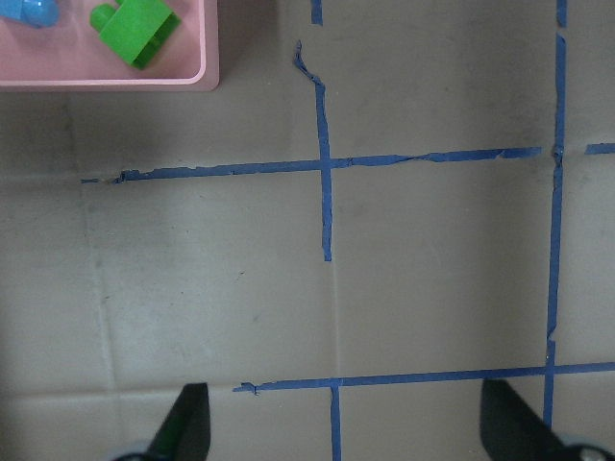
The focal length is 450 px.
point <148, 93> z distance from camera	44 centimetres
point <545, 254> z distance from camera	47 centimetres
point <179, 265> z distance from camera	47 centimetres
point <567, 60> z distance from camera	44 centimetres
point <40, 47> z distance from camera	43 centimetres
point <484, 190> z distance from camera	46 centimetres
